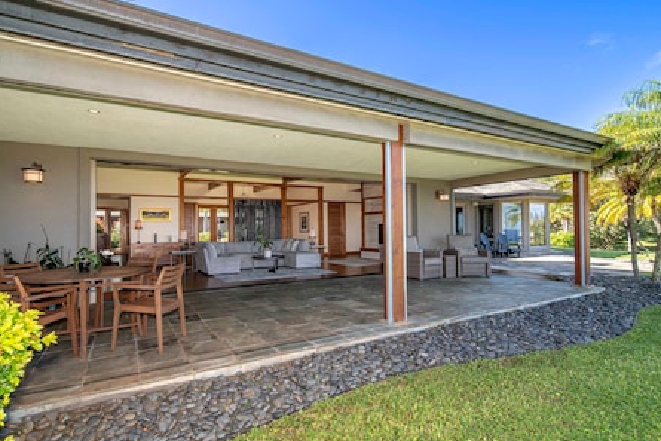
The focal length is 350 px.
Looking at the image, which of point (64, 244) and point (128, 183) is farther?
point (128, 183)

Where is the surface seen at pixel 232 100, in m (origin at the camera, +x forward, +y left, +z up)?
(3.34, 0.97, 1.17)

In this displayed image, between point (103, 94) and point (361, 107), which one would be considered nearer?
point (103, 94)

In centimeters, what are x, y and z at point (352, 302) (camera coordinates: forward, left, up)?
(579, -33, -135)

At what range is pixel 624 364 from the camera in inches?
144

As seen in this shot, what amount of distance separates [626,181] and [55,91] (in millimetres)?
9816

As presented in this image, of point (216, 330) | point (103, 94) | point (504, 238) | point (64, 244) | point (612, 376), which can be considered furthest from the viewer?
point (504, 238)

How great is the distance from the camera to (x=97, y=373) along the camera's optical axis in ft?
9.19

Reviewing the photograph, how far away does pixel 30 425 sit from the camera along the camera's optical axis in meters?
2.16

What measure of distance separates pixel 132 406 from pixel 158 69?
2.69m

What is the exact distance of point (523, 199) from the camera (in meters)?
15.1

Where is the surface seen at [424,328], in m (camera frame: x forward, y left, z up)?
(4.44, -1.13, -1.35)

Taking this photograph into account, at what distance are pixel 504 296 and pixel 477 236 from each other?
884 centimetres

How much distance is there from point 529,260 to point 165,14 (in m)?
13.7

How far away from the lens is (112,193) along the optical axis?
10.8m

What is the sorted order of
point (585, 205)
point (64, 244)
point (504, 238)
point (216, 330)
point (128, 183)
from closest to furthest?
point (216, 330) < point (64, 244) < point (585, 205) < point (128, 183) < point (504, 238)

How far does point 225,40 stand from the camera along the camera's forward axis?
9.66ft

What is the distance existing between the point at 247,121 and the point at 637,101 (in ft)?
26.2

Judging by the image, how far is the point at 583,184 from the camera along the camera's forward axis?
7.64 metres

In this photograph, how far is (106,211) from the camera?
11.8m

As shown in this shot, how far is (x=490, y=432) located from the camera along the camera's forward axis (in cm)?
240

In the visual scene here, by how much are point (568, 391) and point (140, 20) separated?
14.8 ft

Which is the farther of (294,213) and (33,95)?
(294,213)
